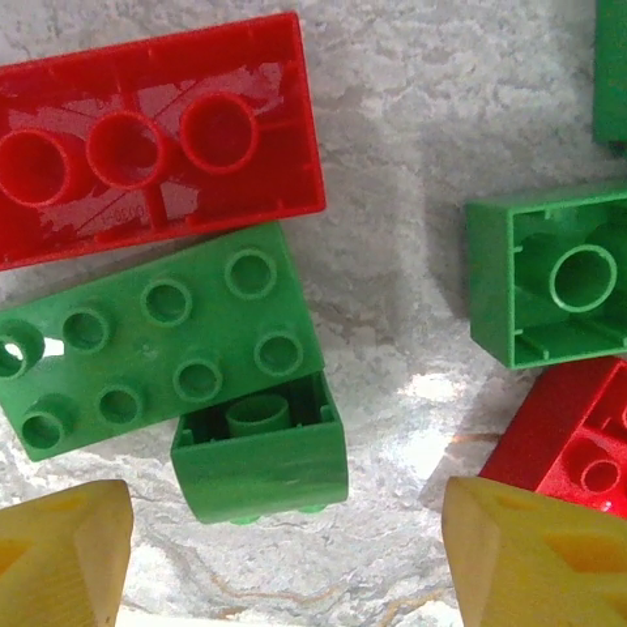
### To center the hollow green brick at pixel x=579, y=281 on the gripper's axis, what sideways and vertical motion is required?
In the gripper's own frame, pointing the fingers straight at the hollow green brick at pixel x=579, y=281 calls for a shift of 0.059 m to the right and 0.034 m up.

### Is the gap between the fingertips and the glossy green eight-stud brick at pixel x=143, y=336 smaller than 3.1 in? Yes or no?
yes

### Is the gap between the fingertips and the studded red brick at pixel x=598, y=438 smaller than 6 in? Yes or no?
yes

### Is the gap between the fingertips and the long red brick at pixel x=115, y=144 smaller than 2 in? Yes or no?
no

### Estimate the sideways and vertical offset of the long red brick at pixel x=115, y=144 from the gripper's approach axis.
The alignment correction needed for the long red brick at pixel x=115, y=144 in the tool frame is 0.030 m to the left and 0.060 m up.

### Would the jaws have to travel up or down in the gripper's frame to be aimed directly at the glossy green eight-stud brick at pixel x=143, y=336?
To aim directly at the glossy green eight-stud brick at pixel x=143, y=336, the end effector must shift, in its own frame, up.

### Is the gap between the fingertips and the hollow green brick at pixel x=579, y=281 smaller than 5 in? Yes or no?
yes

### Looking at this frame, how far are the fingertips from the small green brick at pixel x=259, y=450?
Right now, the small green brick at pixel x=259, y=450 is 0.012 m from the gripper tips.

